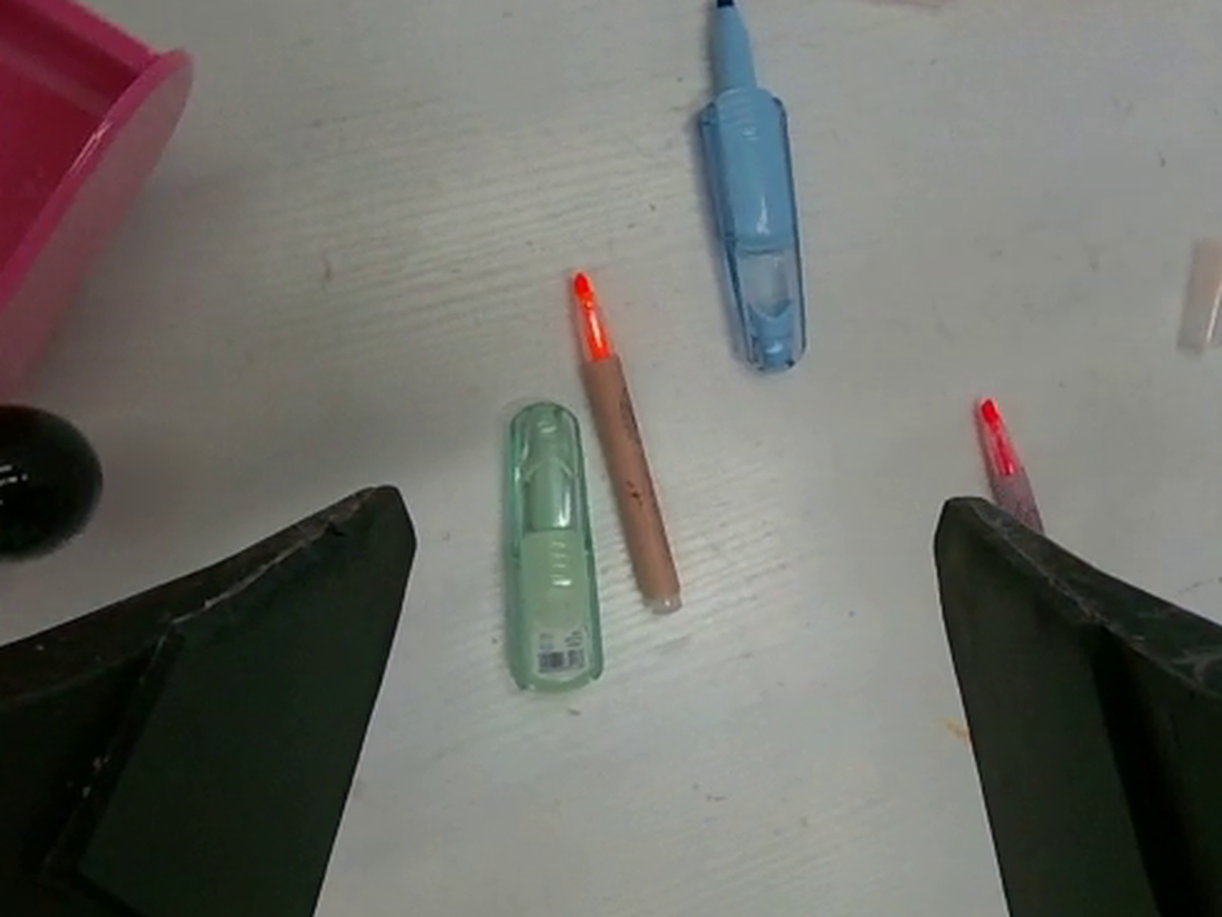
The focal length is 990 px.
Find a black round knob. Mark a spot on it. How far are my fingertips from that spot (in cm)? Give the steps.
Where the fingertips would meet: pixel (668, 517), depth ≈ 14.9 cm
Black round knob: pixel (13, 473), depth ≈ 18.1 cm
Forward = object depth − fingertip depth = 18.1 − 14.9 = 3.2 cm
Right of the fingertips ≈ -12.3 cm
Down from the fingertips ≈ -0.4 cm
Distance = √(forward² + right² + down²) = √(3.2² + (-12.3)² + (-0.4)²) = 12.7 cm
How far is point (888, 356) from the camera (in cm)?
32.8
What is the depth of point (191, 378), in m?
0.27
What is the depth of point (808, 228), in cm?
31.8
